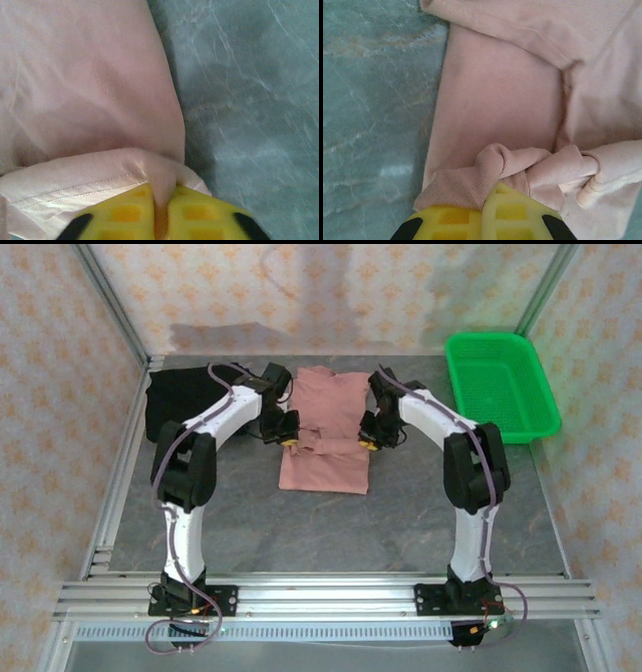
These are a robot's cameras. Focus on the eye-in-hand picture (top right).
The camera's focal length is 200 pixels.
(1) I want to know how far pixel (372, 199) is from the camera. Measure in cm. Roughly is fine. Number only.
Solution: 14
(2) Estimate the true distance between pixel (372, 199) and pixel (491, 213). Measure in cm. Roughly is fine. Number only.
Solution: 11
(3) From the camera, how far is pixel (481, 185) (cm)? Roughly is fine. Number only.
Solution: 8
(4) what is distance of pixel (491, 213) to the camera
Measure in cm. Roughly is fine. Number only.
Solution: 7
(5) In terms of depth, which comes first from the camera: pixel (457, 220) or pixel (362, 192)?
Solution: pixel (457, 220)
